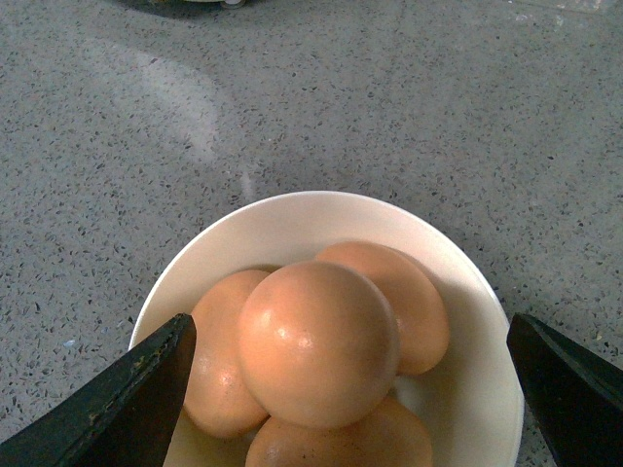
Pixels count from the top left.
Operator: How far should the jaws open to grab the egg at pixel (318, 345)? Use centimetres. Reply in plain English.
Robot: For the egg at pixel (318, 345), the width is 4.2 centimetres.
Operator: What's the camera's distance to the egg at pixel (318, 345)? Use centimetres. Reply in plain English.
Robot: The depth of the egg at pixel (318, 345) is 8.9 centimetres.
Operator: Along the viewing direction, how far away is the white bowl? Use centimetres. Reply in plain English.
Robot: From where the picture was taken, the white bowl is about 12.6 centimetres away.
